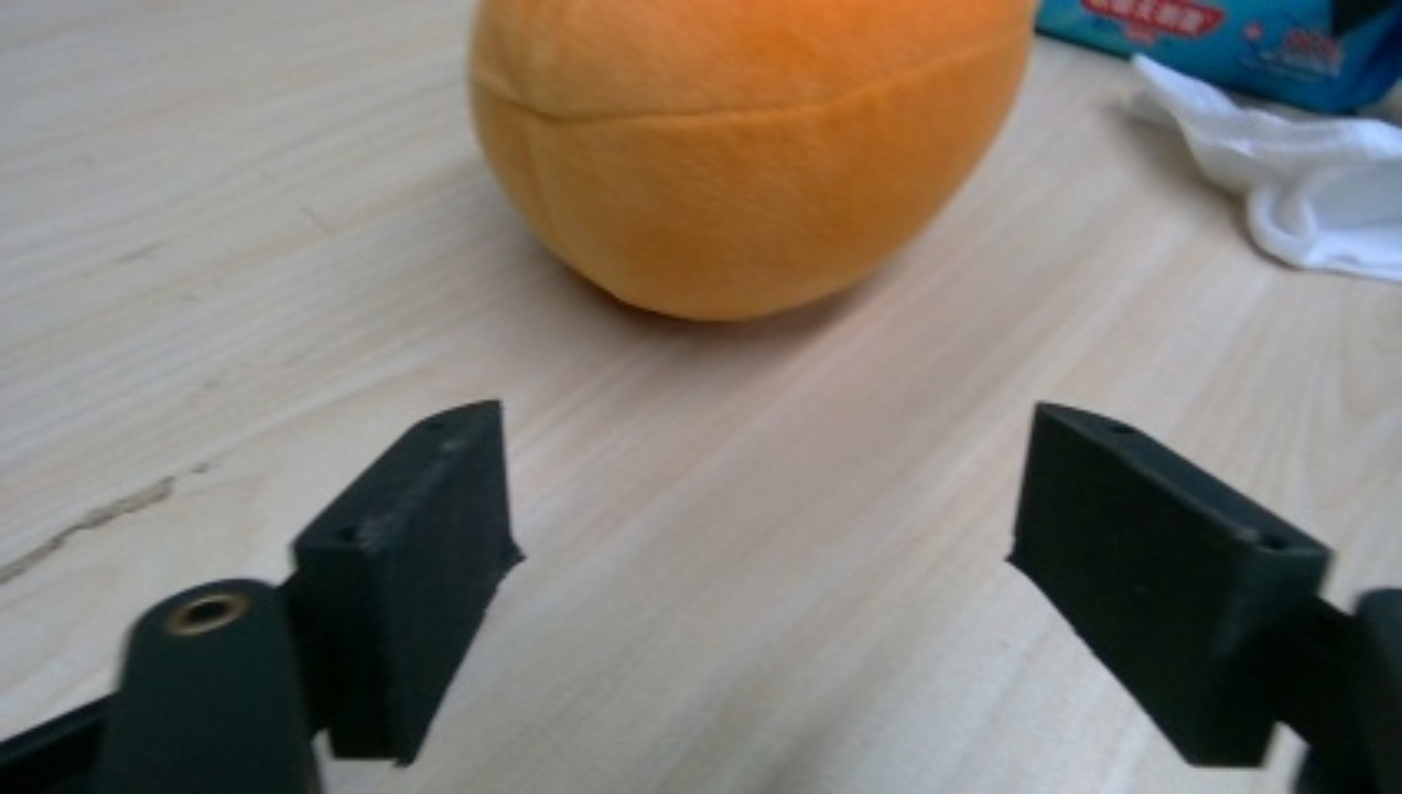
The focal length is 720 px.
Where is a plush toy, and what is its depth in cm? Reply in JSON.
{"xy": [745, 140], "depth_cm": 13.2}
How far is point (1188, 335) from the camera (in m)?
0.221
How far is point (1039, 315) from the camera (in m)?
0.220
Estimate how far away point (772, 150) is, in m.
0.134
